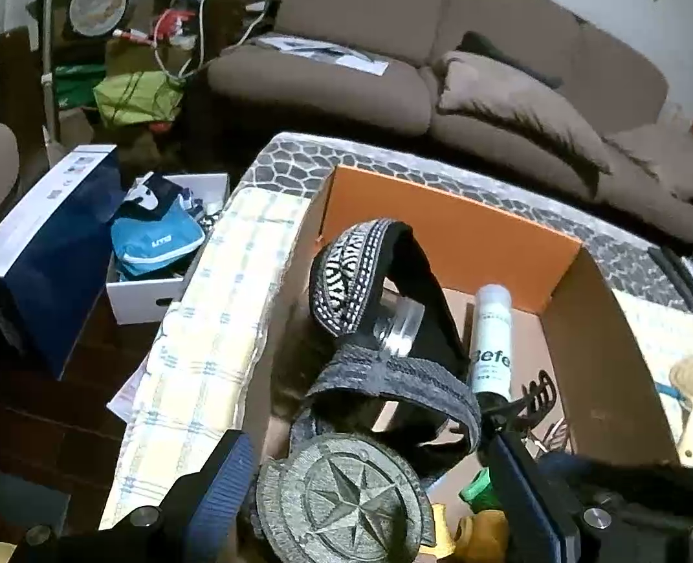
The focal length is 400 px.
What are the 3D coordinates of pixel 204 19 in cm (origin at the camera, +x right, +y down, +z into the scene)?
(-38.5, -71.3, 85.8)

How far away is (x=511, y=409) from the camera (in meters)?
0.24

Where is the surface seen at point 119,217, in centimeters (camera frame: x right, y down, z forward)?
(-47.7, -14.7, 74.1)

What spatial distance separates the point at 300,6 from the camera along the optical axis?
1.25m

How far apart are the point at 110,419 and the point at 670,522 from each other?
0.71 m

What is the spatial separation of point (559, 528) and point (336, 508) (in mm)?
100

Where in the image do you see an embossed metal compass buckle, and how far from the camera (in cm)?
(345, 514), 13.9 cm

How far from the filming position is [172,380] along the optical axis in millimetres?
241

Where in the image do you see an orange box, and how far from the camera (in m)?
(455, 236), 0.335 m

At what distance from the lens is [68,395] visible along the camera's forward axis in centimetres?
56.6

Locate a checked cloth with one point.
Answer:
(206, 330)

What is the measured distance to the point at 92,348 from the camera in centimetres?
64.6

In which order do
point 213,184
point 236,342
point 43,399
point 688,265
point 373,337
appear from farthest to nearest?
1. point 213,184
2. point 688,265
3. point 43,399
4. point 236,342
5. point 373,337

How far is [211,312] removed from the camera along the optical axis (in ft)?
0.96

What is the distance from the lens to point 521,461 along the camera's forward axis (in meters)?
0.09

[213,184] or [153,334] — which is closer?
[153,334]

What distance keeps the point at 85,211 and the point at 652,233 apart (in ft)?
5.50

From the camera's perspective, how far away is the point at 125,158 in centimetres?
111.1

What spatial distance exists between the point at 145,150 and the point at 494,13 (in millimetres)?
1358

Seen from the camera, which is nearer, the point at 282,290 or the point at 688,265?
the point at 282,290
